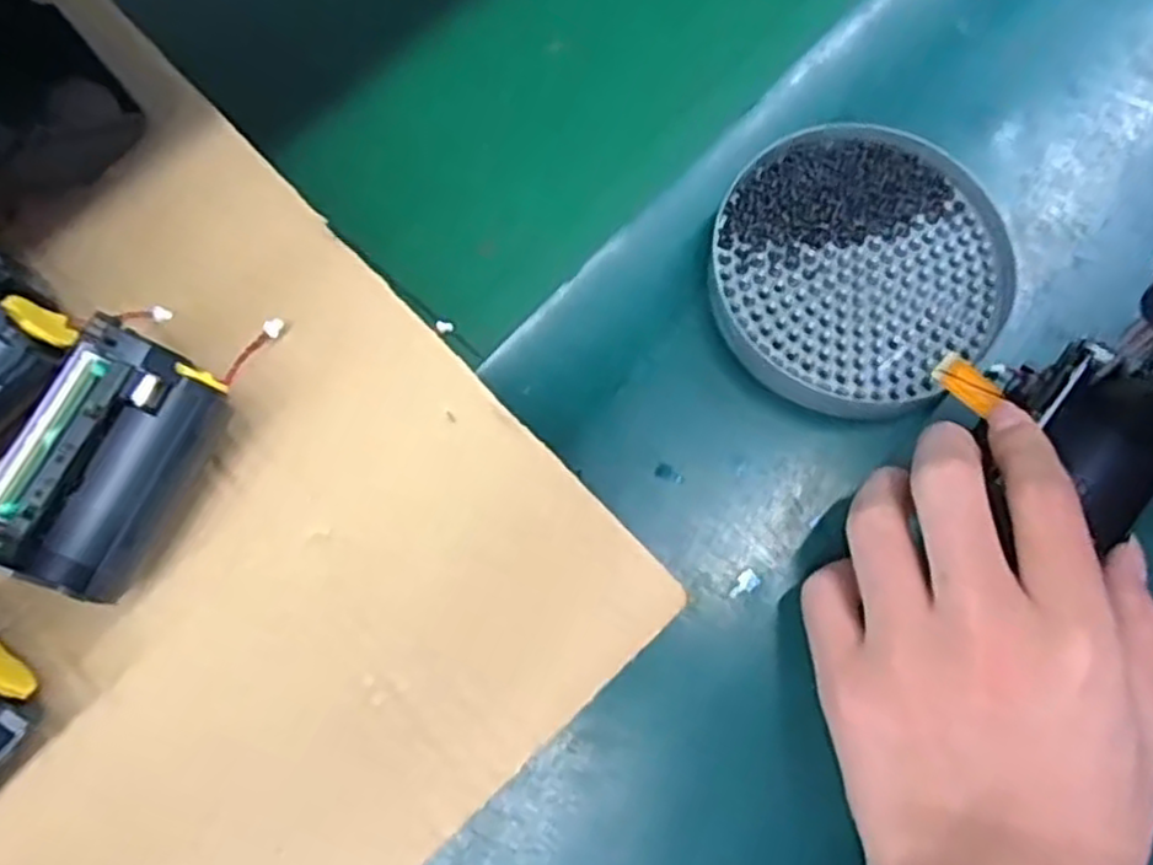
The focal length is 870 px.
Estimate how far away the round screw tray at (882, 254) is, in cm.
33.9
